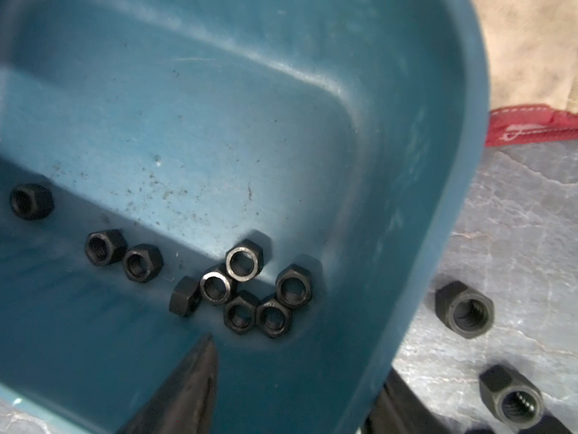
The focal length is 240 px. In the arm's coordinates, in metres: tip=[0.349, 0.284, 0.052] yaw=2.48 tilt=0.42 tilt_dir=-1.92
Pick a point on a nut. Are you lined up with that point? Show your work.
Nut: pixel (512, 396)
Going straight down, the gripper lands at: (289, 315)
Offset right in the picture ≈ 0.110 m
Offset up in the picture ≈ -0.035 m
Picture right, in the arm's axes = (cos(yaw), sin(yaw)) = (cos(2.48), sin(2.48)) = (-0.789, 0.614)
Picture up, in the arm's axes = (-sin(yaw), cos(yaw)) = (-0.614, -0.789)
Move = offset right × picture right + offset up × picture up = 0.110 × (-0.789, 0.614) + (-0.035) × (-0.614, -0.789) = (-0.065, 0.095) m
Goal = tip + move = (0.349, 0.284) + (-0.065, 0.095) = (0.284, 0.379) m
Distance to move = √((-0.065)² + 0.095²) = 0.115 m
Lined up (within 0.02 m)? 0.115 ≥ 0.02, so no
